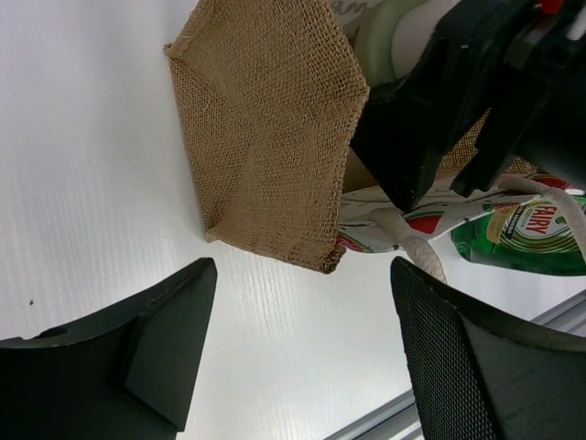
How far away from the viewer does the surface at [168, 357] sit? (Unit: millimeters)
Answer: Depth: 100 millimeters.
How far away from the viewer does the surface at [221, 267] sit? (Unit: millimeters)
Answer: Depth: 273 millimeters.
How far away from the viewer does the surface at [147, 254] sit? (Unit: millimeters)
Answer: Depth: 247 millimeters.
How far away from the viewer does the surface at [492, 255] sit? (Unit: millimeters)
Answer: Depth: 369 millimeters.
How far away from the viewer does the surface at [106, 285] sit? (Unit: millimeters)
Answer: Depth: 235 millimeters.
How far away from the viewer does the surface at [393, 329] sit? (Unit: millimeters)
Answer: Depth: 370 millimeters.
